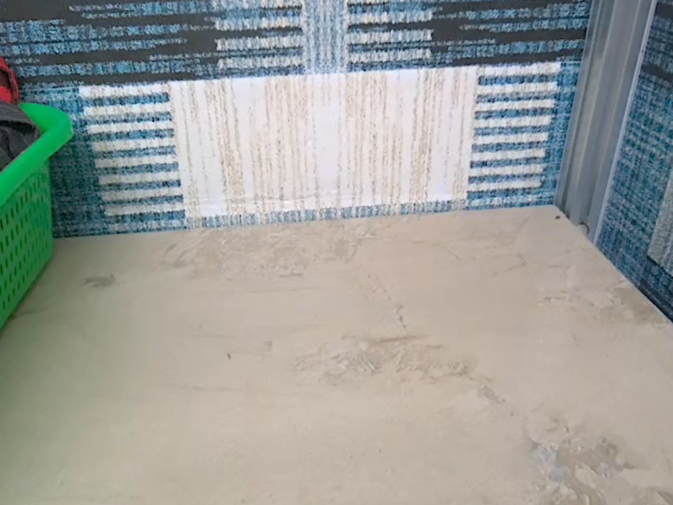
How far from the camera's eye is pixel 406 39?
1.529 feet

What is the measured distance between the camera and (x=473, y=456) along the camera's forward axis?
273 mm

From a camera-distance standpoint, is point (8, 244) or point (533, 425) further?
point (8, 244)

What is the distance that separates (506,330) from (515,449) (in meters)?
0.091

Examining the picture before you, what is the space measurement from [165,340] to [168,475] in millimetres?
100

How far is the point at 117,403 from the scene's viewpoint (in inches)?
11.91

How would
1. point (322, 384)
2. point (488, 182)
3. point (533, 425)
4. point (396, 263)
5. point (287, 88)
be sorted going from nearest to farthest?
1. point (533, 425)
2. point (322, 384)
3. point (396, 263)
4. point (287, 88)
5. point (488, 182)

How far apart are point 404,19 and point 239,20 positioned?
0.129m

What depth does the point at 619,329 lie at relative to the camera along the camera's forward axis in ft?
1.169

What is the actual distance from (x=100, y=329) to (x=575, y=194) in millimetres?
402

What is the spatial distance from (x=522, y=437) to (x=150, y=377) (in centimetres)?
20.2

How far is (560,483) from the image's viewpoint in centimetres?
25.9

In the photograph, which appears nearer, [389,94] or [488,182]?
[389,94]

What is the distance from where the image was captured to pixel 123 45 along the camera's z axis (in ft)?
1.448

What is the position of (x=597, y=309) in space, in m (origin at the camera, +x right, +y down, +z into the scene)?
(0.167, 0.035, 0.372)

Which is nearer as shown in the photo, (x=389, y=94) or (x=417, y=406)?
(x=417, y=406)

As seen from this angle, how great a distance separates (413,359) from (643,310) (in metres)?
0.161

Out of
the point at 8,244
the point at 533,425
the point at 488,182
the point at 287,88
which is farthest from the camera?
the point at 488,182

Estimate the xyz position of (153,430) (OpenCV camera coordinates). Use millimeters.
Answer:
(-94, 86, 287)

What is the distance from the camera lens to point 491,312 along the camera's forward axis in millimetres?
369

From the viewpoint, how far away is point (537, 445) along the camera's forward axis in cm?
27.8

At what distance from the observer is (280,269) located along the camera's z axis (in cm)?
41.7

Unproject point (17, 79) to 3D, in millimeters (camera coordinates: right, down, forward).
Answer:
(-250, -126, 442)
